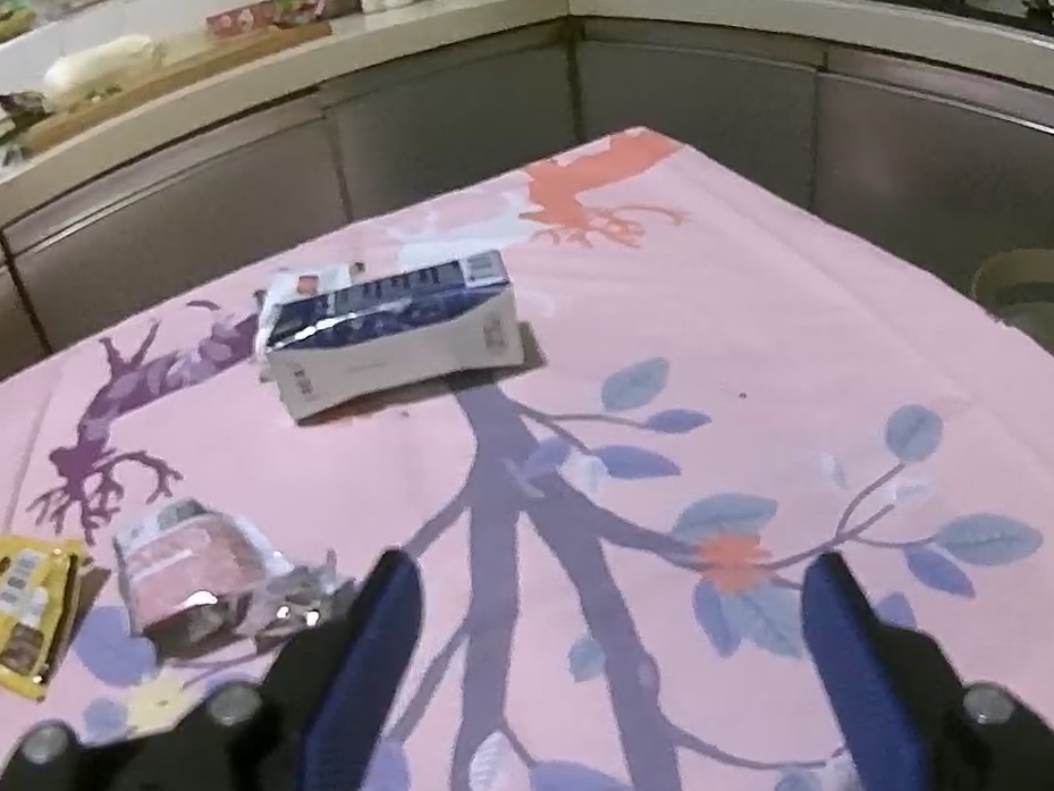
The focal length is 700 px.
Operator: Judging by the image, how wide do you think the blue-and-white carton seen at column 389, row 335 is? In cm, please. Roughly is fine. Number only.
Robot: 5
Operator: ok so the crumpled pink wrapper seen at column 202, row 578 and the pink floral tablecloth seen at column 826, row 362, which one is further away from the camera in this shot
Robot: pink floral tablecloth
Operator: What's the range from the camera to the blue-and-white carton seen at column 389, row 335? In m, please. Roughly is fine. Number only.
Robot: 0.31
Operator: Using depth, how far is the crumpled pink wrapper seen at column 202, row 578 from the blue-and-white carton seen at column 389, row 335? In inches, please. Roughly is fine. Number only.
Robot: 5
